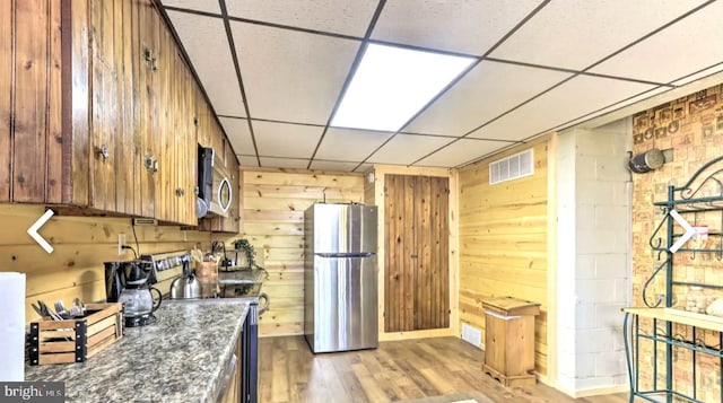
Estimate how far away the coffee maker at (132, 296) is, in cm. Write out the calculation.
Edge pixels: (133, 260), (133, 326)
Real span: about 28.2 cm
Span in pixels = 326 - 260 = 66 px
Focal length: about 360 px
Depth = focal length * real span / span in pixels = 360 * 28.2 / 66 = 153.8 cm
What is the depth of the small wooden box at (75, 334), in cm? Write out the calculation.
Edge pixels: (27, 351), (123, 321)
Real span: about 30.1 cm
Span in pixels = sqrt((123 - 27)^2 + (351 - 321)^2) = 101 px
Depth = focal length * real span / span in pixels = 360 * 30.1 / 101 = 107.3 cm
